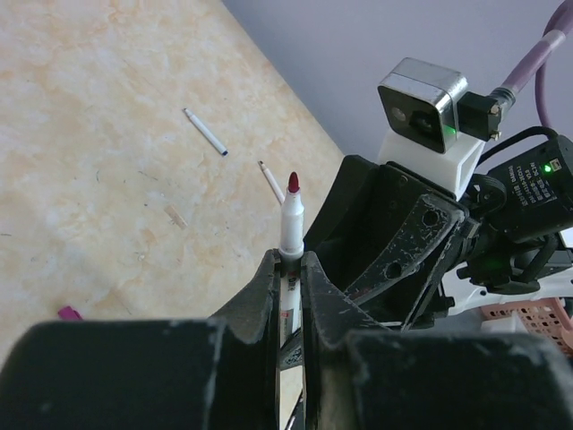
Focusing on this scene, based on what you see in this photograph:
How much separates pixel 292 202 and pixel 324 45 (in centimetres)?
64.6

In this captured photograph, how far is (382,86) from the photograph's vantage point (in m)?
0.184

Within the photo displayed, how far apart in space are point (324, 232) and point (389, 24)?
0.531 metres

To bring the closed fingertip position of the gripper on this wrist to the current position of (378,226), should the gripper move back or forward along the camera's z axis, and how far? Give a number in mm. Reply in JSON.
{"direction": "forward", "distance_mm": 66}

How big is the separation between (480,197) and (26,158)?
1.336 ft

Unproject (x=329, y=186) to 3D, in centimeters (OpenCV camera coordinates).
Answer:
(7.0, -5.3, 64.7)

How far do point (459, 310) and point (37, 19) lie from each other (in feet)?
2.050

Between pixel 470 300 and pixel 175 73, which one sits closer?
pixel 470 300

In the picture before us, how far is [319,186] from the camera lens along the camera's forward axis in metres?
0.628

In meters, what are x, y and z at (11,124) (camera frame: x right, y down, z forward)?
(-0.279, -0.091, 0.344)

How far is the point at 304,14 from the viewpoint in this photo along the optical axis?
0.640 m

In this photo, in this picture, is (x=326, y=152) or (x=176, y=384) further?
(x=326, y=152)

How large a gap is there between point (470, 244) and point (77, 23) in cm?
50.6

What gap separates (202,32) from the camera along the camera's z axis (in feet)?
1.887

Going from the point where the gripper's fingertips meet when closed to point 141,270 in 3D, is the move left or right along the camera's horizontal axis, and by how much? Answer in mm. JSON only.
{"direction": "left", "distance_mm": 162}

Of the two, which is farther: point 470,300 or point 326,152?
point 326,152

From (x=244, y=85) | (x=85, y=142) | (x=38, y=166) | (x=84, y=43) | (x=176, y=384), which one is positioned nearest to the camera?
(x=176, y=384)

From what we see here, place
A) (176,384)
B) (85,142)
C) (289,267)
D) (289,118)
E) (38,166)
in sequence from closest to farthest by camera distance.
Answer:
1. (176,384)
2. (289,267)
3. (38,166)
4. (85,142)
5. (289,118)

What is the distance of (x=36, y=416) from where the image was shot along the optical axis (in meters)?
0.030

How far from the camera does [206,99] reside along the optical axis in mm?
527

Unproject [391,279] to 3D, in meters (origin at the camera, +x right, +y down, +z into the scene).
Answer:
(0.052, 0.033, 0.181)

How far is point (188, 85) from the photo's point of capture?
1.683 ft

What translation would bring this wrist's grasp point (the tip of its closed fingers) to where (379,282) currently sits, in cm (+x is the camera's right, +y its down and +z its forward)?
(4.5, 1.6, 3.4)

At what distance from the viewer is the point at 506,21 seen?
526 millimetres

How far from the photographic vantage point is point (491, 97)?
0.169 meters

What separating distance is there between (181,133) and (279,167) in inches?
6.71

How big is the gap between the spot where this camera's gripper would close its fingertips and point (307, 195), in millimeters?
453
